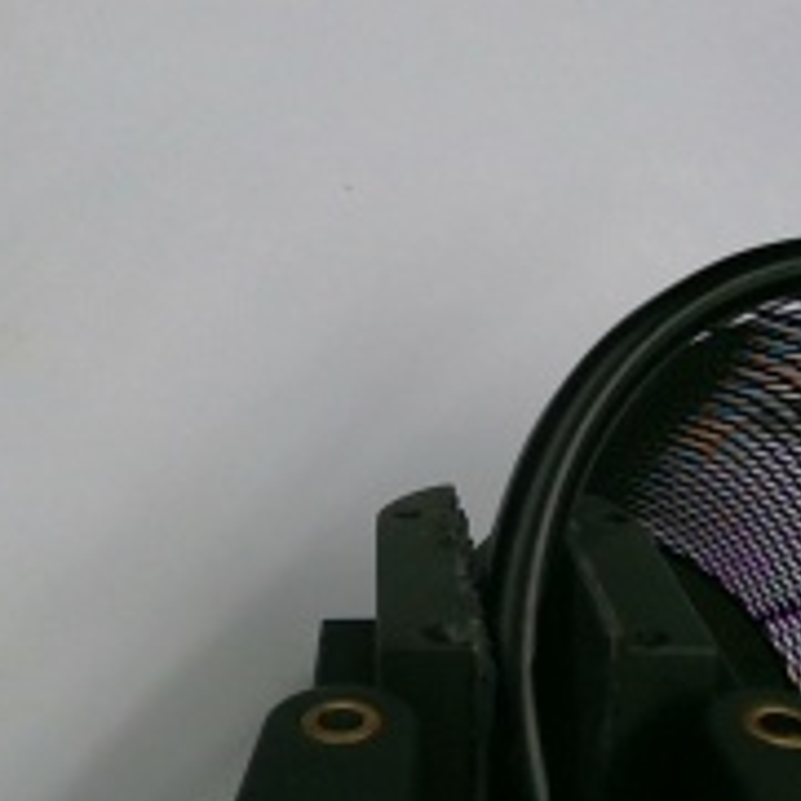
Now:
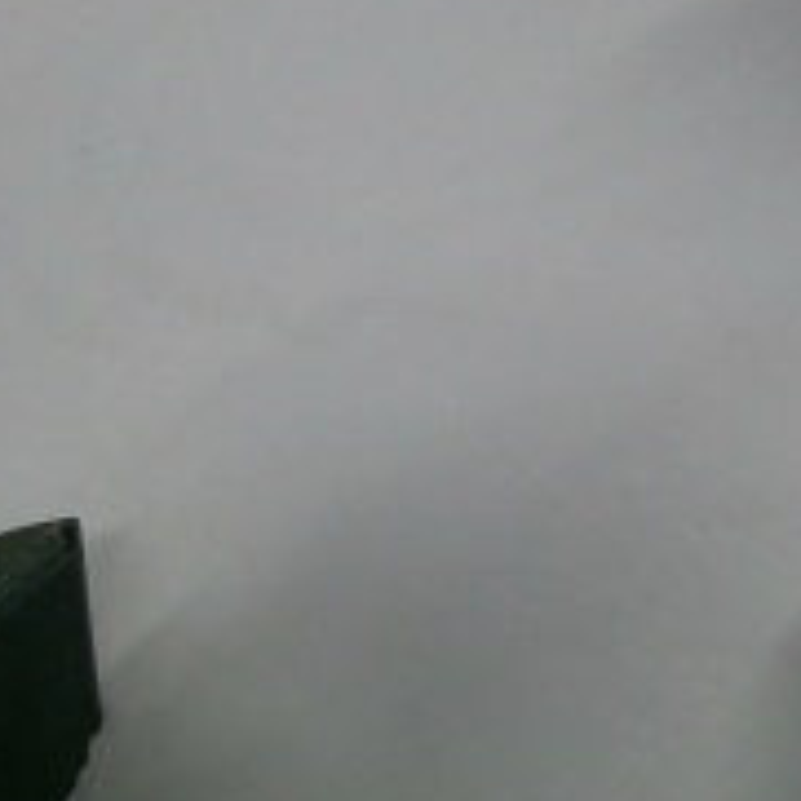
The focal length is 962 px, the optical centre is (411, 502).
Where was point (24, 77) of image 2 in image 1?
out of view
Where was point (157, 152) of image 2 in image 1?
out of view
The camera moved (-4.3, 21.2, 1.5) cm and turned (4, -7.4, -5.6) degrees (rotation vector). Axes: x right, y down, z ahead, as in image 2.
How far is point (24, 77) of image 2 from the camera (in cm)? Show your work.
Same point in image 1: out of view, so can't triangulate
Depth: about 15.1 cm
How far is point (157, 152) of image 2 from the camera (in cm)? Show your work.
Same point in image 1: out of view, so can't triangulate
Depth: about 14.3 cm
